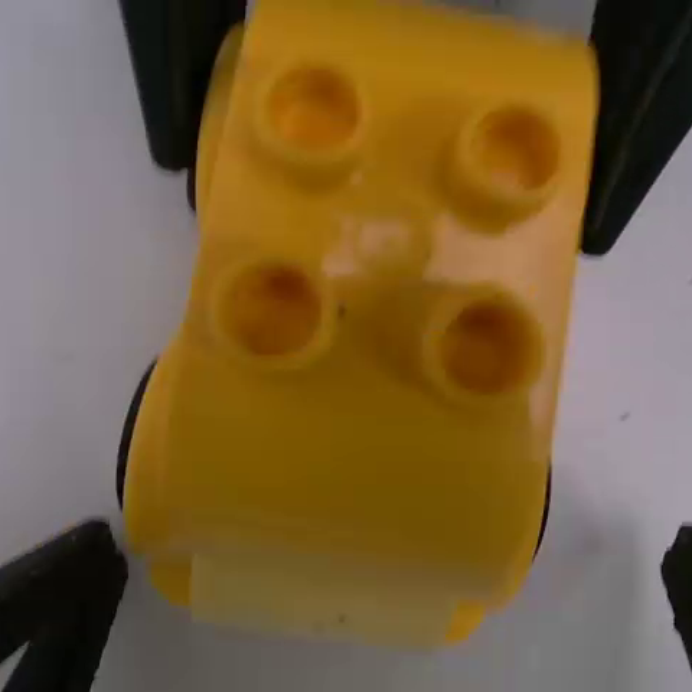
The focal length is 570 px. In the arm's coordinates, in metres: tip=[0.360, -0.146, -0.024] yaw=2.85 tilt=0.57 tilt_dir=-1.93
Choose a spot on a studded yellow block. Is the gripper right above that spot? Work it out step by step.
Studded yellow block: at (342, 438)
Spot straight below the gripper: (391, 555)
Offset right in the image ≈ -0.007 m
Offset up in the image ≈ 0.022 m
Image right, in the arm's axes = (cos(yaw), sin(yaw)) = (cos(2.85), sin(2.85)) = (-0.958, 0.287)
Image up, in the arm's axes = (-sin(yaw), cos(yaw)) = (-0.287, -0.958)
Move = offset right × image right + offset up × image up = -0.007 × (-0.958, 0.287) + 0.022 × (-0.287, -0.958) = (0.000, -0.023) m
New position = tip + move = (0.360, -0.146) + (0.000, -0.023) = (0.360, -0.169) m
Distance to move = √(0.000² + (-0.023)²) = 0.023 m
Lined up (within 0.02 m)? 0.023 ≥ 0.02, so no
